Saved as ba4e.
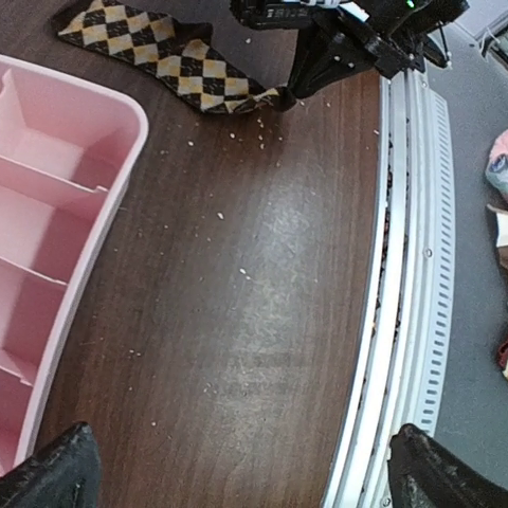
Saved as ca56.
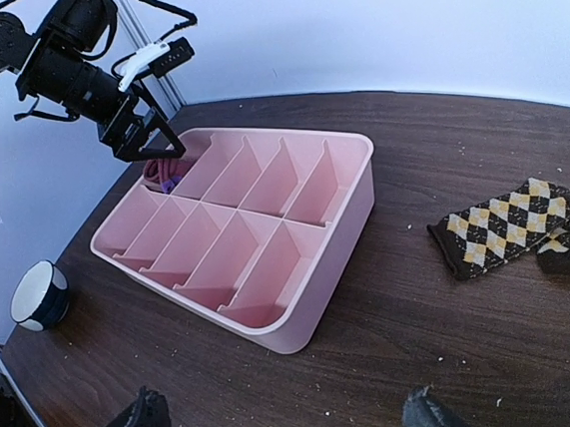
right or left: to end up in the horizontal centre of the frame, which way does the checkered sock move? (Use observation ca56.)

Left

